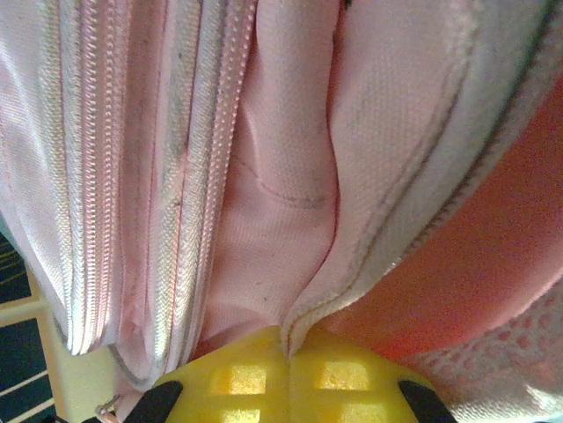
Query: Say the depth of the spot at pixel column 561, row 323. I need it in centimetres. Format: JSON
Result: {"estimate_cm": 6.6}
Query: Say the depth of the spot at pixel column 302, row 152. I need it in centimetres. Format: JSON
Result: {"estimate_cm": 7.4}
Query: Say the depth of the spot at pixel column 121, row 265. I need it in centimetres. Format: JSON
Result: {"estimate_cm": 11.2}
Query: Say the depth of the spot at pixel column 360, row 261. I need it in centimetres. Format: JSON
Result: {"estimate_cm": 7.0}
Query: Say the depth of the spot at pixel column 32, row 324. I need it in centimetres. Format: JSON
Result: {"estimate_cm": 67.7}
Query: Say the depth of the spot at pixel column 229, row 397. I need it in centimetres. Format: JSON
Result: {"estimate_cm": 6.0}
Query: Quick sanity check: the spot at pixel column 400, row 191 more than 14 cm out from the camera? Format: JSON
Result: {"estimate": false}
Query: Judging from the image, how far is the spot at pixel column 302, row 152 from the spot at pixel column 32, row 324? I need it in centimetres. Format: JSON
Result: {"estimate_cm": 81.1}
